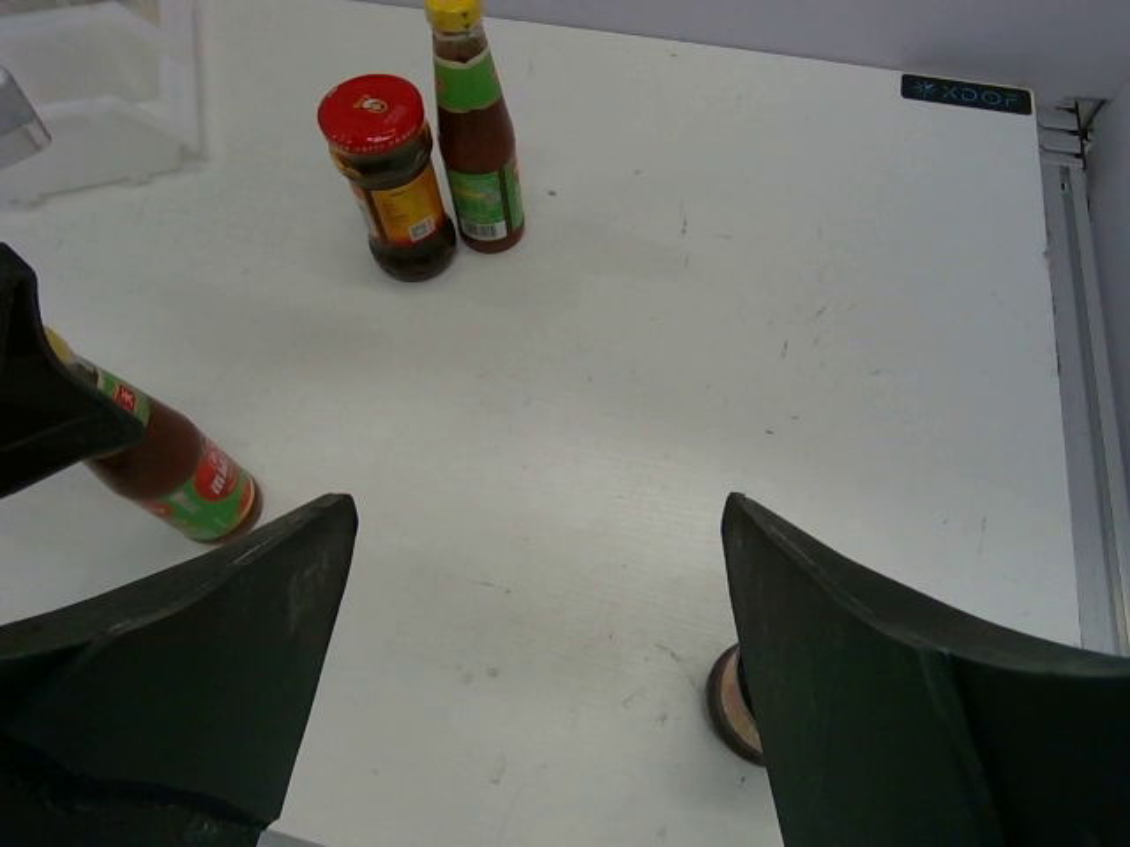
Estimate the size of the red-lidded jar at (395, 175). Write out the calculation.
True size ~ 14.3 cm
Opposite edges: (357, 78), (434, 275)
Size in pixels = sqrt((434 - 357)**2 + (275 - 78)**2) = 212 px
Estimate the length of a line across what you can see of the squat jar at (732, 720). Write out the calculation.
True size ~ 5.0 cm
Opposite edges: (718, 659), (741, 757)
Size in pixels = sqrt((741 - 718)**2 + (757 - 659)**2) = 101 px
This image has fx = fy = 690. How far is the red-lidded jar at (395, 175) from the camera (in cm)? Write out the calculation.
Distance = focal length * true size / size in pixels = 690 * 14.3 / 212 = 46.5 cm
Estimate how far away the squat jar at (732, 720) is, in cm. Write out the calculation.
Distance = focal length * true size / size in pixels = 690 * 5.0 / 101 = 34.2 cm
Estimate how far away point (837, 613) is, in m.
0.09
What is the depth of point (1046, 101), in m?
0.62
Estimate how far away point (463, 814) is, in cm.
36.9
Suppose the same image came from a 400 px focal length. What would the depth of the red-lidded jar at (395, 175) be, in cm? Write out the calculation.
Distance = focal length * true size / size in pixels = 400 * 14.3 / 212 = 27.0 cm
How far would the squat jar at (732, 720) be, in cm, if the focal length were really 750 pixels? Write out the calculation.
Distance = focal length * true size / size in pixels = 750 * 5.0 / 101 = 37.1 cm
